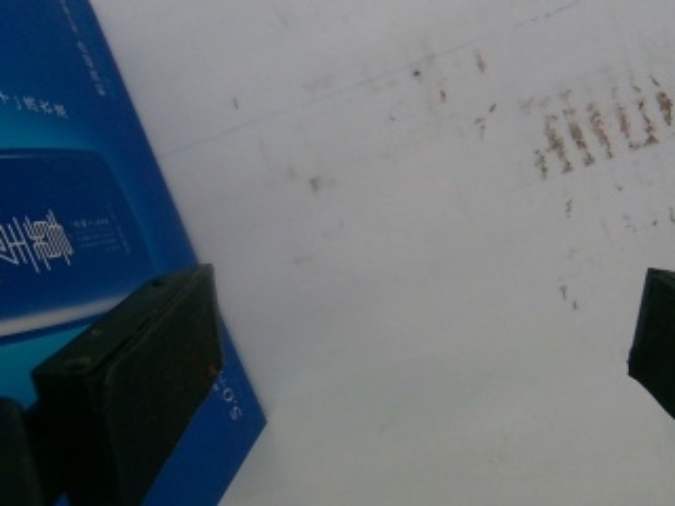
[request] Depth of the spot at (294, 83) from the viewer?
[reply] 23.6cm
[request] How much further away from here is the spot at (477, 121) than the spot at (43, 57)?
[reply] 3.6cm
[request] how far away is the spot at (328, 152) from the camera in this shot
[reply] 23.9cm
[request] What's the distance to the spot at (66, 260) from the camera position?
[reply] 16.5cm
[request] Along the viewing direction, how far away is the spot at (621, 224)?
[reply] 22.5cm
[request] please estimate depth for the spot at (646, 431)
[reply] 24.0cm
